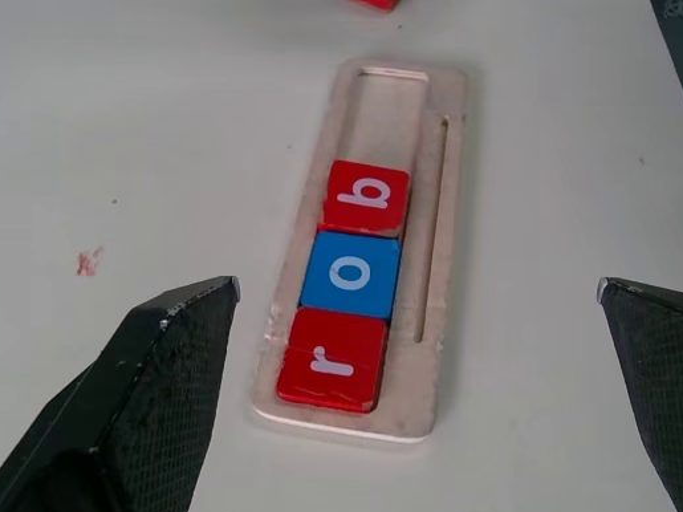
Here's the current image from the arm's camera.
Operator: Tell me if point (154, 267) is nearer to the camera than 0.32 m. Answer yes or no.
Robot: Yes
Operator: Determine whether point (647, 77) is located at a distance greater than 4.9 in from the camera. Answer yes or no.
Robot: Yes
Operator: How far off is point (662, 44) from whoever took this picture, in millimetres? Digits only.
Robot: 253
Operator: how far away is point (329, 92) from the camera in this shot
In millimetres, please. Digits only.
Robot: 238
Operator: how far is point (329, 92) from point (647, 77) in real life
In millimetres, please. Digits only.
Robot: 153
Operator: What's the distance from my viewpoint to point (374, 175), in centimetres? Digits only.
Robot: 20.0
